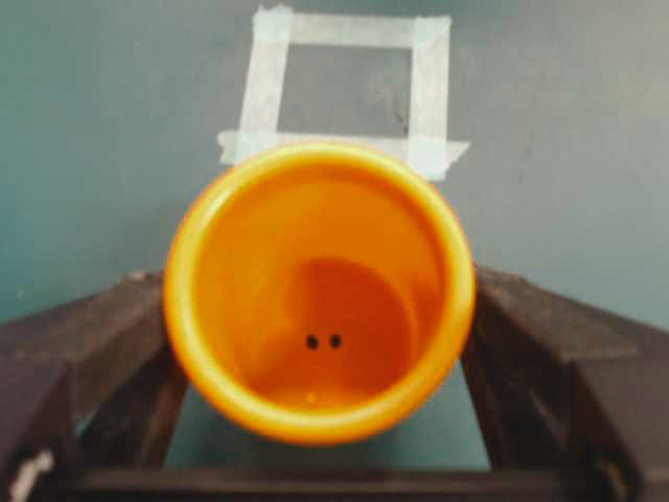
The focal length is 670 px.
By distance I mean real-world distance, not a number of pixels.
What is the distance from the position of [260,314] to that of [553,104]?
0.097 metres

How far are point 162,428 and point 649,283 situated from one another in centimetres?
11.5

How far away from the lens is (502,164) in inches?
6.74

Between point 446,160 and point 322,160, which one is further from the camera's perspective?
point 446,160

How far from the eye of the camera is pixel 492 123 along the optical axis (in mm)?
176

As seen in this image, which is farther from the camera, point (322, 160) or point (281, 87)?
point (281, 87)

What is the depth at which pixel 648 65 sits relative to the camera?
0.182 metres

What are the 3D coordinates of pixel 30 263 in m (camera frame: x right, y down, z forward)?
(-0.072, 0.004, 0.164)

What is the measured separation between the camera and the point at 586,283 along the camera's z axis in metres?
0.157

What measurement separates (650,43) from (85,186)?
0.525ft

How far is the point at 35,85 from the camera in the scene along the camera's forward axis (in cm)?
18.9

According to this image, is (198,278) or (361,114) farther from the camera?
(361,114)

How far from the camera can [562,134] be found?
0.174m

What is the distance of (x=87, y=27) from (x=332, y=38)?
0.073 m

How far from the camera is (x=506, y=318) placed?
10.4 cm

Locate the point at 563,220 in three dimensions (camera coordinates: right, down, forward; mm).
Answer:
(60, -7, 164)

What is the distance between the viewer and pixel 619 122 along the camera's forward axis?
175 mm

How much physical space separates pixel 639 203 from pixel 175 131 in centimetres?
12.1

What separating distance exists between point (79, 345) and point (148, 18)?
136 mm

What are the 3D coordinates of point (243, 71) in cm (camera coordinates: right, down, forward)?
(-2.2, -4.9, 18.6)

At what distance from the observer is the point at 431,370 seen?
11.2cm
